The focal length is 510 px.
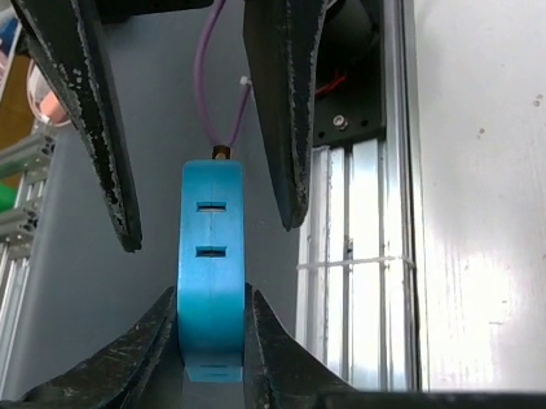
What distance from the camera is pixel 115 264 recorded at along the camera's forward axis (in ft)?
1.84

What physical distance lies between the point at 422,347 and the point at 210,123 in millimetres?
325

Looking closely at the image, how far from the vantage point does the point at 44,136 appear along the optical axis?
2.342 ft

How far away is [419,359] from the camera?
0.35 meters

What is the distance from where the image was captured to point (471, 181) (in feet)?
1.25

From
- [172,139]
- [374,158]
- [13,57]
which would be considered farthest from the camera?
[13,57]

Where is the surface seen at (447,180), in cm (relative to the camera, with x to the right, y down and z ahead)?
(12.9, -1.7, 39.2)

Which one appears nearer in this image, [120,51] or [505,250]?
[505,250]

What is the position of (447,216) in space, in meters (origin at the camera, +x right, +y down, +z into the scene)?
(0.126, 0.009, 0.381)

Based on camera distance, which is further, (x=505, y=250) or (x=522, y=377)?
(x=505, y=250)

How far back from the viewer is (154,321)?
0.360 ft

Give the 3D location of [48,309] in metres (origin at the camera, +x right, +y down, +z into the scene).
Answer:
(-0.275, 0.129, 0.597)

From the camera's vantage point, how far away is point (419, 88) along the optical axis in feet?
1.43

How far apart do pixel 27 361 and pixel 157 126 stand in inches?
12.79

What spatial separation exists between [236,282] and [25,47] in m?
0.89

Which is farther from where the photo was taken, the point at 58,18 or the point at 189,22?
the point at 189,22

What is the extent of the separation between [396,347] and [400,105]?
197 mm

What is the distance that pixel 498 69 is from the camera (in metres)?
0.40

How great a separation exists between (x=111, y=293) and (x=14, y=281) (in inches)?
8.22

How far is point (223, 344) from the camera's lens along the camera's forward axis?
0.10 meters

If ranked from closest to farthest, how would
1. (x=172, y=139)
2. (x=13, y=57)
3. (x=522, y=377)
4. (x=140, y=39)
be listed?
(x=522, y=377) < (x=172, y=139) < (x=140, y=39) < (x=13, y=57)

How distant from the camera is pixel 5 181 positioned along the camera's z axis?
0.77 m

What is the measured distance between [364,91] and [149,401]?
41.5 centimetres
